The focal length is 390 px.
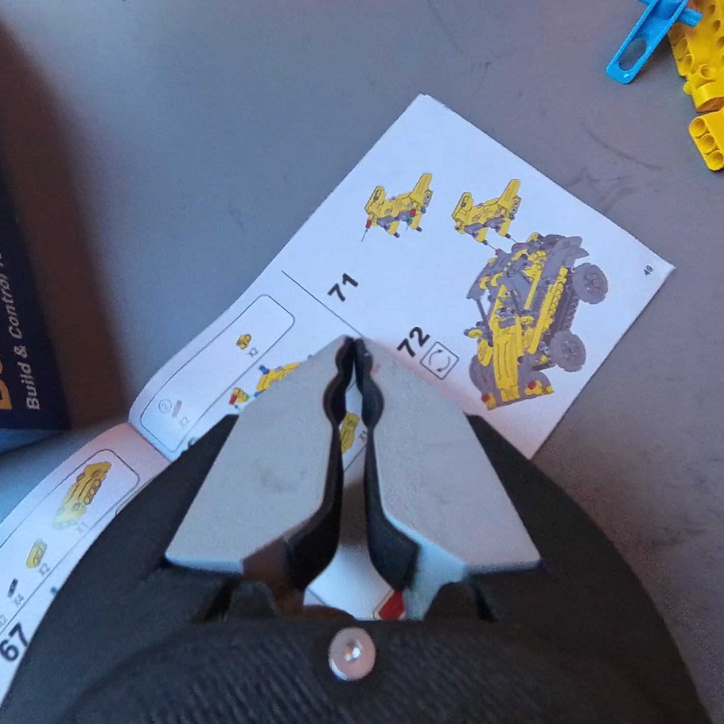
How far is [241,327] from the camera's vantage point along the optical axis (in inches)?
6.04

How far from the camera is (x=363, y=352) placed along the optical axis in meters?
0.124

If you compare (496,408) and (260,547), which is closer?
(260,547)

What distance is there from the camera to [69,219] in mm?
165

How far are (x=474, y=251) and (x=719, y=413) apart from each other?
0.110m

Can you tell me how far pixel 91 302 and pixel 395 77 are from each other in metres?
0.161

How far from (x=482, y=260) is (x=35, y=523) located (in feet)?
0.609

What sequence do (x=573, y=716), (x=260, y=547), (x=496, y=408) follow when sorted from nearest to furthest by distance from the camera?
(x=573, y=716)
(x=260, y=547)
(x=496, y=408)

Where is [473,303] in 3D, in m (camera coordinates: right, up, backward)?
(0.043, 0.022, -0.155)

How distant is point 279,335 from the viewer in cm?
14.9

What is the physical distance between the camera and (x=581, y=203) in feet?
0.547

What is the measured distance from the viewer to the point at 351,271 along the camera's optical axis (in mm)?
155

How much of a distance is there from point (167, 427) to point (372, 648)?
120mm

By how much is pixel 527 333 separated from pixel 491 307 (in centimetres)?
1.7

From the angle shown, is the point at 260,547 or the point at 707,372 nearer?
the point at 260,547

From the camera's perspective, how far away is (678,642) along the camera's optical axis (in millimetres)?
132

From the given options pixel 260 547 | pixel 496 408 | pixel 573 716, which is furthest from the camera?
pixel 496 408

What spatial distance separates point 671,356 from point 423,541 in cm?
14.3

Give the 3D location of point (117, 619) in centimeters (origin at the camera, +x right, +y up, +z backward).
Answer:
(-3.5, -3.7, -5.4)

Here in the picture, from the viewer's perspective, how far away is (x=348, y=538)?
0.432 ft

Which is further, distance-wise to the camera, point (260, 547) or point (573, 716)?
point (260, 547)

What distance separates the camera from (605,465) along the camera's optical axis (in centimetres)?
14.5

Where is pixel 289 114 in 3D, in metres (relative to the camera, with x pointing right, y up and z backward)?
(-0.032, 0.106, -0.175)
